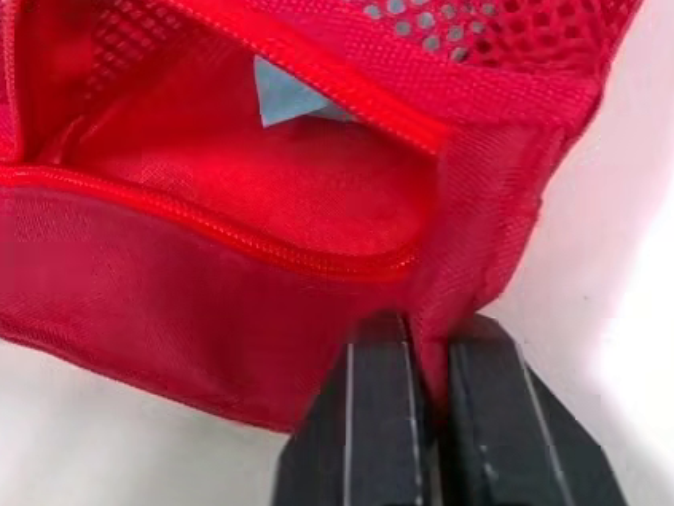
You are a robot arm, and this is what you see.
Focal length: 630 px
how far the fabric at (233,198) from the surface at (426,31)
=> Going straight from the fabric at (233,198) to the surface at (426,31) covers 0.049 m.
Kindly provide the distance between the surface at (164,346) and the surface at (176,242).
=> In the real scene, the surface at (164,346) and the surface at (176,242) are separated by 0.023 m, point to point.
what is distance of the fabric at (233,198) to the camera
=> In this image, the depth of the fabric at (233,198) is roughly 0.127 m.
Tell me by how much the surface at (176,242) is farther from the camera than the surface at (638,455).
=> Along the optical axis, the surface at (176,242) is offset behind the surface at (638,455) by 0.031 m.
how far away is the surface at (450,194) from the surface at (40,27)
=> Between the surface at (40,27) and the surface at (450,194), the distance is 0.080 m.
